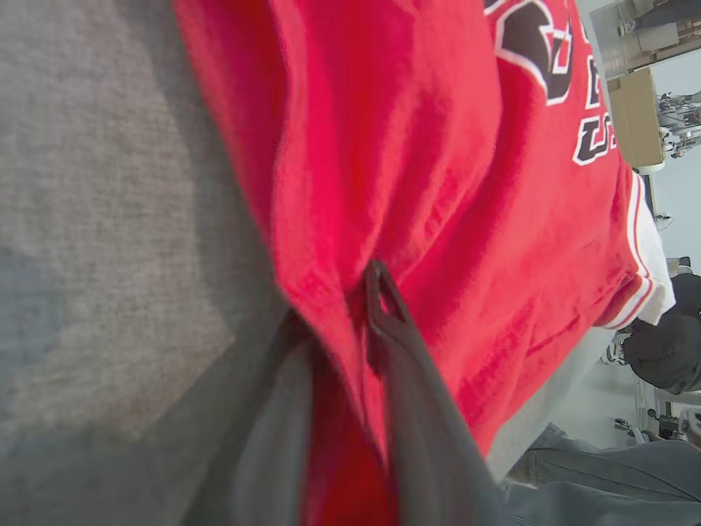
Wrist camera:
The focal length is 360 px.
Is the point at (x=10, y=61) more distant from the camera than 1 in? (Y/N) Y
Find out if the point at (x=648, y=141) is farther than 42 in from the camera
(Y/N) Y
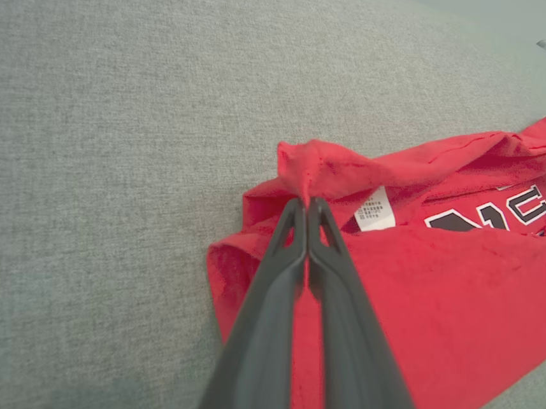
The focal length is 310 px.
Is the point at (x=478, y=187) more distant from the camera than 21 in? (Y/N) N
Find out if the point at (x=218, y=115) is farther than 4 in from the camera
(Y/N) Y
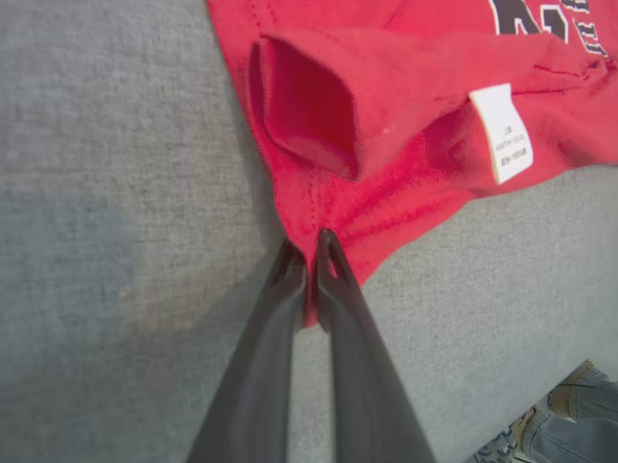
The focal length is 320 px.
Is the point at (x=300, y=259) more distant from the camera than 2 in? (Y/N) Y
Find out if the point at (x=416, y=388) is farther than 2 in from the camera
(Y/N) Y
